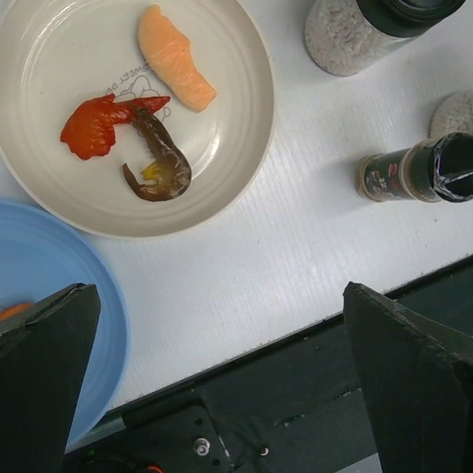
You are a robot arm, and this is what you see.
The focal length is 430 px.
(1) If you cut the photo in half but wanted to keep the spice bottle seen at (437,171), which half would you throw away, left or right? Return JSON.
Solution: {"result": "left"}
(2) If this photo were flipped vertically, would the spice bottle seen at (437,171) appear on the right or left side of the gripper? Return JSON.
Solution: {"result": "right"}
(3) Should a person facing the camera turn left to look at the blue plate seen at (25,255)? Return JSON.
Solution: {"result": "no"}
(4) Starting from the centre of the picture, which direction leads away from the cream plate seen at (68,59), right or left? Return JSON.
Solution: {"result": "right"}
